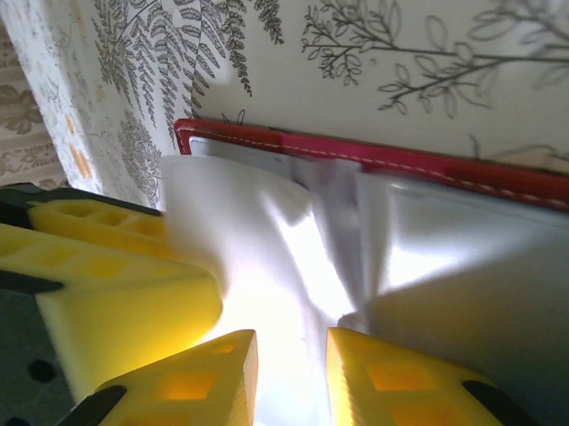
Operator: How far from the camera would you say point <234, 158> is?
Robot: 107 millimeters.
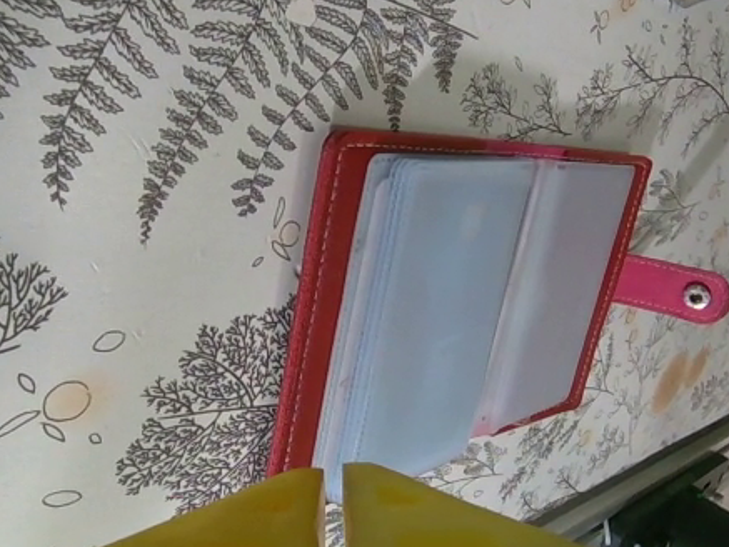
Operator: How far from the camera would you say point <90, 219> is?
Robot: 113 millimeters.
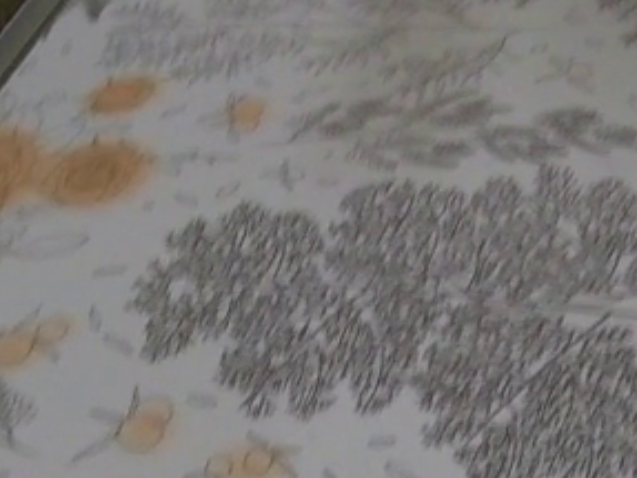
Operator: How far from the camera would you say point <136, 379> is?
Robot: 218 millimeters.
